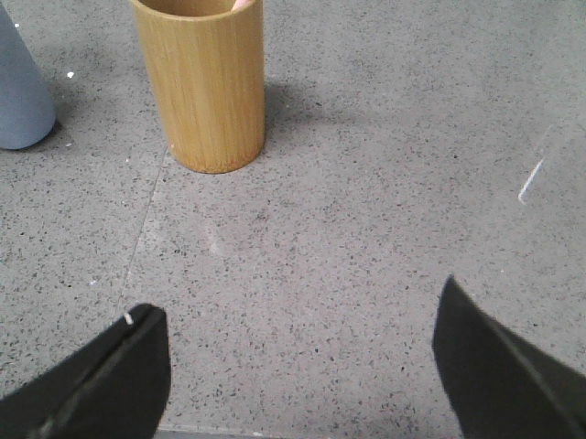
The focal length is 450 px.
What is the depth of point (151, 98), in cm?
40.7
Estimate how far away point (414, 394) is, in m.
0.259
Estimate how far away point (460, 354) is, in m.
0.099
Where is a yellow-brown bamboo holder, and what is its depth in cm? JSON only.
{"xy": [202, 46], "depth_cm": 26.2}
